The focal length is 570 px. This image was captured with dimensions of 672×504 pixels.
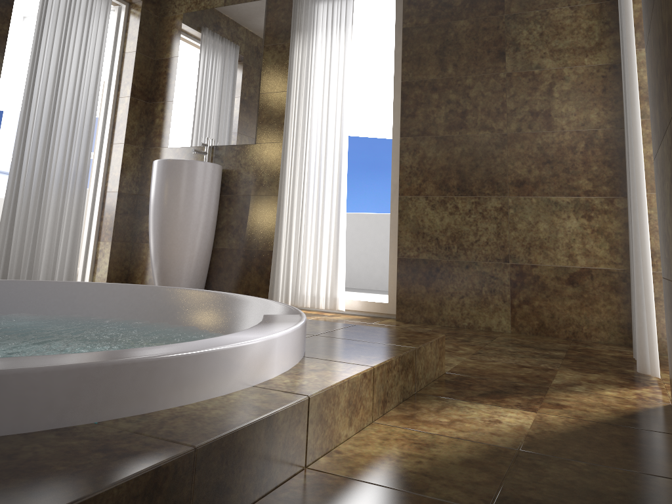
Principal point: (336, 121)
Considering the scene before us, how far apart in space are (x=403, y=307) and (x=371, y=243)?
9.46 feet

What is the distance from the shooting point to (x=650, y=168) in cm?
268

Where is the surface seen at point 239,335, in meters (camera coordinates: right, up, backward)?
(-0.21, -0.46, -1.21)

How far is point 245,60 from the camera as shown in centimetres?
411

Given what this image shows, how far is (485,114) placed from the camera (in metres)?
3.28

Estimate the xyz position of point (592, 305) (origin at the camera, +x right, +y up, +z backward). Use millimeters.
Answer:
(1283, -921, -2839)

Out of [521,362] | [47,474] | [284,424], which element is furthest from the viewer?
[521,362]

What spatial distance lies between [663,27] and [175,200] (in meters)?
2.97

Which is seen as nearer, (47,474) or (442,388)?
(47,474)

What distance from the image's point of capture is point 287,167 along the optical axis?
373cm

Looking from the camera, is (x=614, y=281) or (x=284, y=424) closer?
(x=284, y=424)

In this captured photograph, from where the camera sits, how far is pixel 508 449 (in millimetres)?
1199

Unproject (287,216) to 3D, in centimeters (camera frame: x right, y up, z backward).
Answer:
(-31, -61, -364)

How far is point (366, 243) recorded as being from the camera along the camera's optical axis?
6139mm

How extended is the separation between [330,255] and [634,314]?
67.5 inches

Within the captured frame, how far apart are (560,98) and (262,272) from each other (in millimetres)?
2117

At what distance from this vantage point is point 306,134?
3709 millimetres

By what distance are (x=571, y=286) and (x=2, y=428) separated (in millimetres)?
2717

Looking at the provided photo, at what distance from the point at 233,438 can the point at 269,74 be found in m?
3.26

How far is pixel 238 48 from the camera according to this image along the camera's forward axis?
416 cm

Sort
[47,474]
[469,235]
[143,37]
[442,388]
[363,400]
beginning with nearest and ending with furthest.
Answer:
1. [47,474]
2. [363,400]
3. [442,388]
4. [469,235]
5. [143,37]

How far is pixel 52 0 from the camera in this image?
364 cm

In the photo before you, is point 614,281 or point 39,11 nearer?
point 614,281
